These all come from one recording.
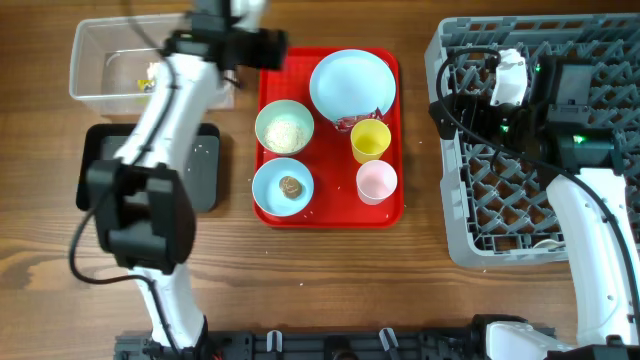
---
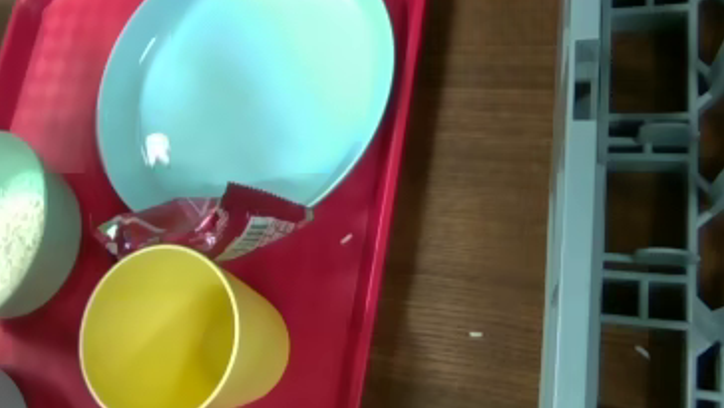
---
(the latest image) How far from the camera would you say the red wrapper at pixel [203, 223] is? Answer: 28.9 cm
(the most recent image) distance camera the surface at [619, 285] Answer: 28.2 cm
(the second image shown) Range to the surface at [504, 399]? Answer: 29.7 cm
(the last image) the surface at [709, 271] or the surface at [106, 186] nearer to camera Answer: the surface at [709, 271]
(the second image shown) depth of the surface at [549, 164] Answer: 32.1 cm
